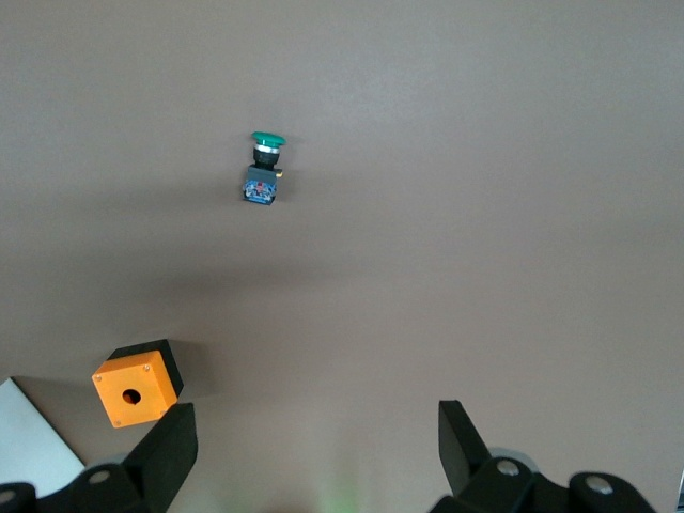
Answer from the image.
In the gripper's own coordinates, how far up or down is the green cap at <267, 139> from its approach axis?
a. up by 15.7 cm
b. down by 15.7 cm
a
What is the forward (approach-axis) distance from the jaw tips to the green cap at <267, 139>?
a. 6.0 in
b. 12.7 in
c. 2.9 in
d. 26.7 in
b
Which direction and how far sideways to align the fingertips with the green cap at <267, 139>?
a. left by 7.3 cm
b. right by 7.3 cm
a
